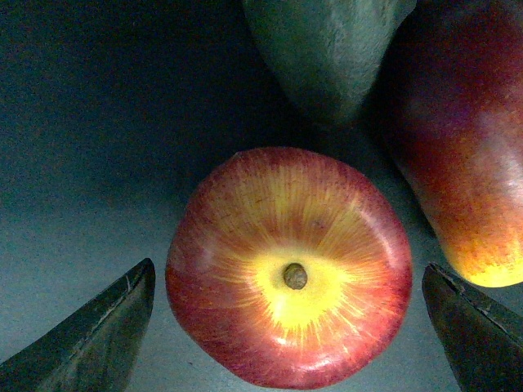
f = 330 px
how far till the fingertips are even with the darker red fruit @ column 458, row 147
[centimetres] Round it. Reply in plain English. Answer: Along the tool axis, the darker red fruit @ column 458, row 147 sits beyond the tool tip by 3 cm.
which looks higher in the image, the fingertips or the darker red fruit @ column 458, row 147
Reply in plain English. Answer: The darker red fruit @ column 458, row 147 is higher in the image.
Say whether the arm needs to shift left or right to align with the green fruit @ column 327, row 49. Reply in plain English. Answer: The lateral correction needed for the green fruit @ column 327, row 49 is to the right.
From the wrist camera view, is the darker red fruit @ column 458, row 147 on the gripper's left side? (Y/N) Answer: N
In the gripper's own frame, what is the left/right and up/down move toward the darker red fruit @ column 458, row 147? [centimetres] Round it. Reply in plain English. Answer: The sideways and vertical offset from the gripper's axis to the darker red fruit @ column 458, row 147 is 6 cm to the right and 3 cm up.
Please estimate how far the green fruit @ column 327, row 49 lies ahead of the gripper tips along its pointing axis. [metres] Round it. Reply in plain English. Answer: Along where the gripper points, the separation between its tips and the green fruit @ column 327, row 49 is 0.04 m.
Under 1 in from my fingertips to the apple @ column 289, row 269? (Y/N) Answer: Y
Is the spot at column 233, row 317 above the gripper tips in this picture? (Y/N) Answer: N.
